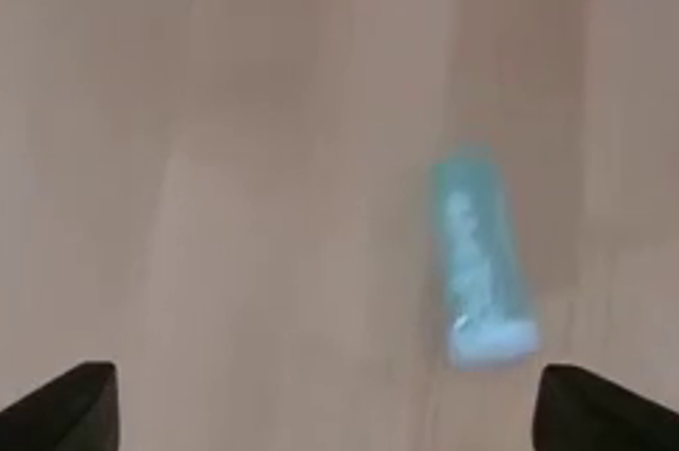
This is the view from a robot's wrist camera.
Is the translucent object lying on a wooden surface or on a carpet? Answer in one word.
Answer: Wooden
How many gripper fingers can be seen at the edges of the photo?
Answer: There are two gripper fingers.
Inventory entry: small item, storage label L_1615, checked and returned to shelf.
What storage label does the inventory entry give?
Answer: L_1615
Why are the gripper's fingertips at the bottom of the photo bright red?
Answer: They aren't red; they're black.
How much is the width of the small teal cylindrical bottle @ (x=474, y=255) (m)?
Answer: ~0.024 metres
